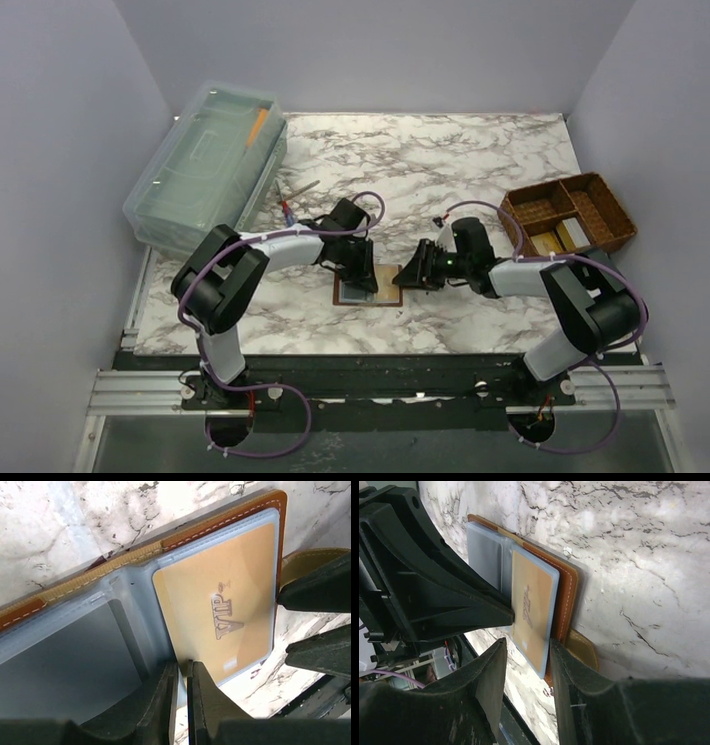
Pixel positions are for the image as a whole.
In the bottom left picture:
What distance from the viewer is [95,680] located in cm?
11.4

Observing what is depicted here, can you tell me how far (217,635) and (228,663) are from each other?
0.026m

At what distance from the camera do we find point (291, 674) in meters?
0.242

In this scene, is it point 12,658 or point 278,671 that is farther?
point 278,671

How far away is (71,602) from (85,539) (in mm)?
21

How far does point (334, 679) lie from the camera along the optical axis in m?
0.313

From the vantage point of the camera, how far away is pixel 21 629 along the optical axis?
0.093m

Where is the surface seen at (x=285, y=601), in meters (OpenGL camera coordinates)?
(0.056, 0.006, -0.153)

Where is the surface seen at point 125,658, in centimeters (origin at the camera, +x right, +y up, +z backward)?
(-1.9, -1.7, -11.8)

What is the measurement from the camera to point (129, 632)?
0.113 metres

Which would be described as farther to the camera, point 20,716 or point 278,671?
point 278,671

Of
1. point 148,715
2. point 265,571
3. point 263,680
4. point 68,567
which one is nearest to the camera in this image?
point 148,715

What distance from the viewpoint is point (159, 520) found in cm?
10.9

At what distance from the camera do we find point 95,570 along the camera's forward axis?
0.336 ft

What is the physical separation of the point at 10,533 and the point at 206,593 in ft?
0.233

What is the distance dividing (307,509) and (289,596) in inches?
1.71

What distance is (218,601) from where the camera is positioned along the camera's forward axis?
0.130 m
